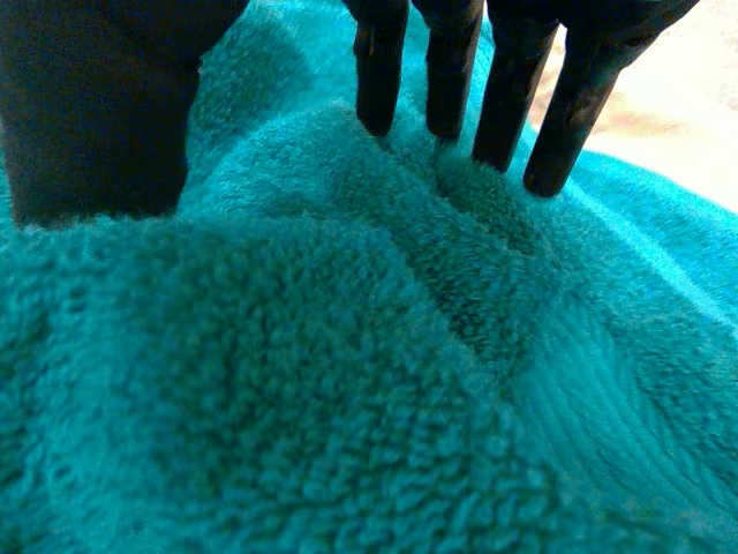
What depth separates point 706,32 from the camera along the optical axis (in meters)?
0.535

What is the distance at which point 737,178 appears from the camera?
0.357 meters

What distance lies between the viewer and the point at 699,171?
352 mm

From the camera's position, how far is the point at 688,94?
1.840ft
